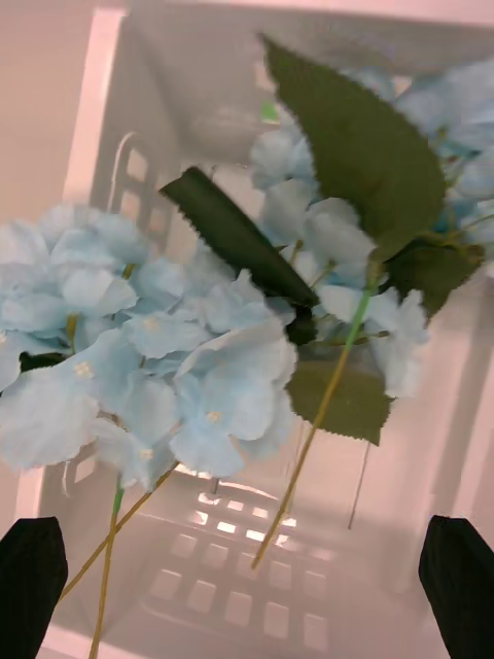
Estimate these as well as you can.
1. Compare the depth of point (384, 215) and point (462, 287); which is closer to the camera?
Point (384, 215).
2. Compare the depth of point (242, 69) and point (72, 59); which is closer to the camera?
Point (242, 69).
3. Compare the depth of point (110, 657) and point (183, 142); which is closer to the camera?
Point (110, 657).
4. Straight-line distance, point (384, 215) to point (462, 287)? A rough figure will do. Say it as you would aloud.
One hundred twenty-eight millimetres.
